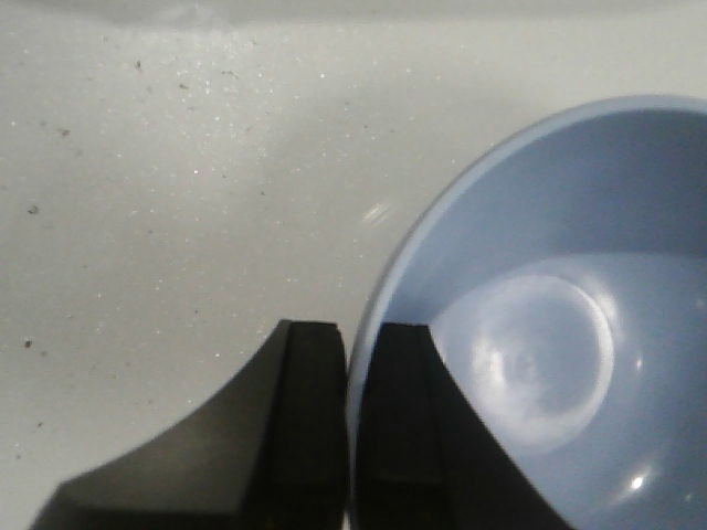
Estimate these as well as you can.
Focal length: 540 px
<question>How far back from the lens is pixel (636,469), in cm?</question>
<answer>Its depth is about 15.9 cm.</answer>
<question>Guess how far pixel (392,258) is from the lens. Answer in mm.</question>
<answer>I'd estimate 164 mm.</answer>
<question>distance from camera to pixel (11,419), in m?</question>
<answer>0.150 m, roughly.</answer>
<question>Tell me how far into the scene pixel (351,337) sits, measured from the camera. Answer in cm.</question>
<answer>Its depth is about 16.5 cm.</answer>
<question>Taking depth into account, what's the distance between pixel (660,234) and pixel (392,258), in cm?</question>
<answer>Estimated: 7.5 cm.</answer>
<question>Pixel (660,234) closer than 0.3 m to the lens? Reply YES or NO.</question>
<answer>YES.</answer>
